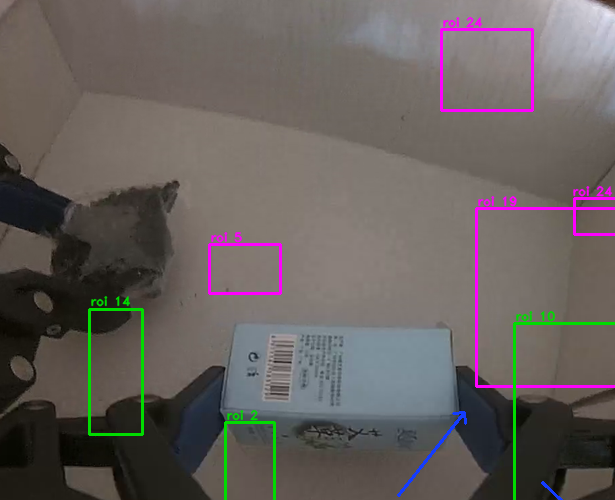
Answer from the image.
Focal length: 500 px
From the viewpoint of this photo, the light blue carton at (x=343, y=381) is 13 cm away.
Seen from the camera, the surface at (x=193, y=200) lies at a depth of 23 cm.
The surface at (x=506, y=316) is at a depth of 20 cm.
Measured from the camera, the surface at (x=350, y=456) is 18 cm away.
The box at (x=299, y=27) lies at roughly 18 cm from the camera.
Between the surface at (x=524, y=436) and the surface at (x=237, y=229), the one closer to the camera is the surface at (x=524, y=436).
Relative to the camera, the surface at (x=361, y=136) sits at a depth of 23 cm.
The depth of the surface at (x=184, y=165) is 24 cm.
